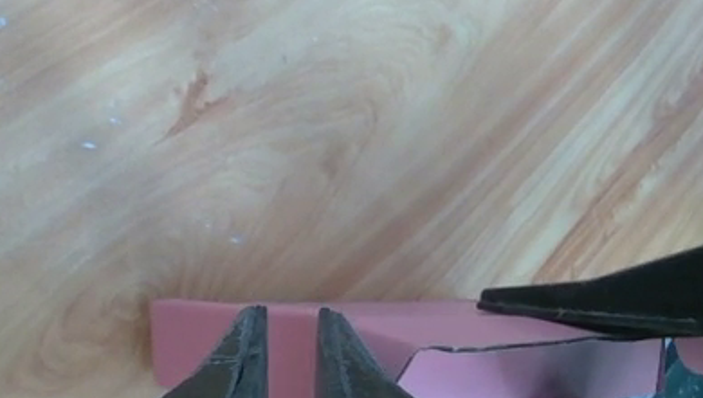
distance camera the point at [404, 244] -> 0.285 meters
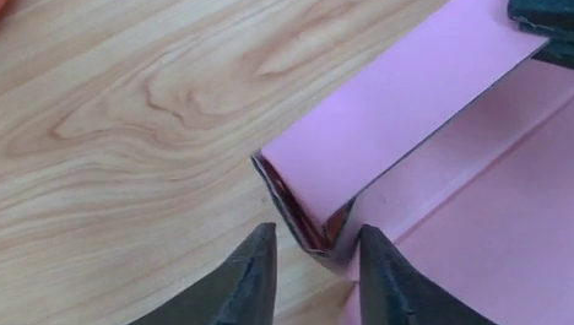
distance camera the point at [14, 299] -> 0.204 meters
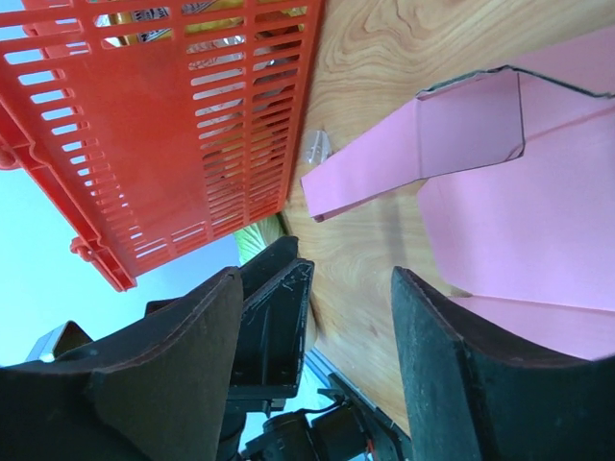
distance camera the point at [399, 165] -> 0.123 meters
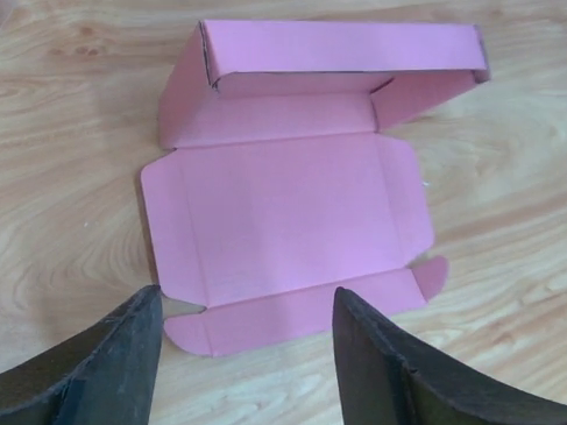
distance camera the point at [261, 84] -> 0.210 meters
